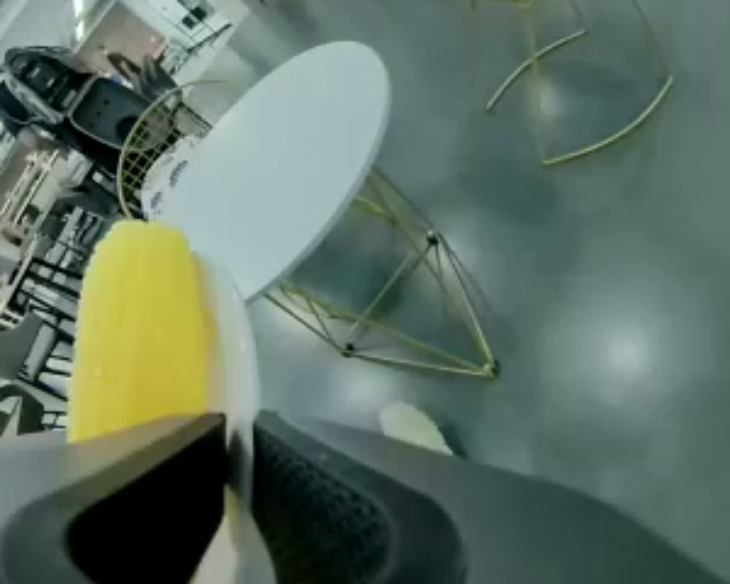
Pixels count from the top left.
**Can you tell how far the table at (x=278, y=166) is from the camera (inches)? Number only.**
18

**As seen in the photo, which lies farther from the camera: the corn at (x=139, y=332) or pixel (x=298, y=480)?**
corn at (x=139, y=332)

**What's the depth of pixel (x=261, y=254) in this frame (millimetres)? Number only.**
394

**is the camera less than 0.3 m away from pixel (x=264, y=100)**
no

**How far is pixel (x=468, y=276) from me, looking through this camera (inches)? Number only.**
39

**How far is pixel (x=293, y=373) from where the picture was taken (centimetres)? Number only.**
117

